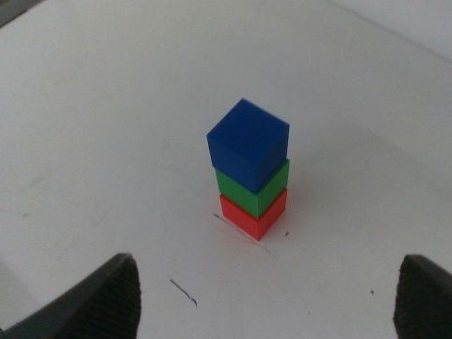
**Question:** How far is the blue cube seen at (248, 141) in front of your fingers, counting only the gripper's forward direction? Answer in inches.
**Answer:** 8.9 inches

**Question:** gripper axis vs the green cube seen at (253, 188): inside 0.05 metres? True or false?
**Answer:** false

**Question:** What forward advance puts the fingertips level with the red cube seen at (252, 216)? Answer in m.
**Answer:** 0.276 metres

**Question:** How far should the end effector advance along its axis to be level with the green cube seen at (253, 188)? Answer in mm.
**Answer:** 236 millimetres

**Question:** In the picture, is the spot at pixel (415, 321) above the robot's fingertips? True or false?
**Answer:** false

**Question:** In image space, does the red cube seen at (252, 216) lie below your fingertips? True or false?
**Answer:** false

